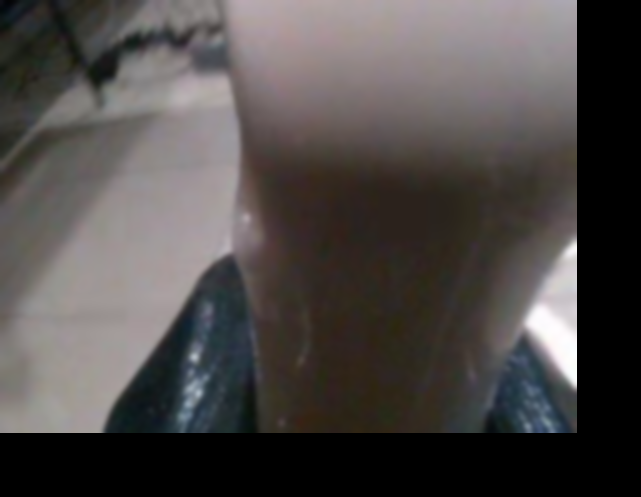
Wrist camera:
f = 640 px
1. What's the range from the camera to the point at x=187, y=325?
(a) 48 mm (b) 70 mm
(b)
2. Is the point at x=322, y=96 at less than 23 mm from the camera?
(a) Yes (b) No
(b)
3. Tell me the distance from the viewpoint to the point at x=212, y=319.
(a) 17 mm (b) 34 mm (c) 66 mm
(c)
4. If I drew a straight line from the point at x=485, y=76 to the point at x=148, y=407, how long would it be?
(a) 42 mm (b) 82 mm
(a)
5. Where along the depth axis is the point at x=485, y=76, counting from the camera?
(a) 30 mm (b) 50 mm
(b)
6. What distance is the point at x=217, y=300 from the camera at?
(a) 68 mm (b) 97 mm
(a)
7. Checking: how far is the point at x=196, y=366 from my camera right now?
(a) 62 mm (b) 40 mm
(a)
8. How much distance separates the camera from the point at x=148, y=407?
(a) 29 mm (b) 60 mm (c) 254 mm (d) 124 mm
(b)
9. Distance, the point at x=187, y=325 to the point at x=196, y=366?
9 mm
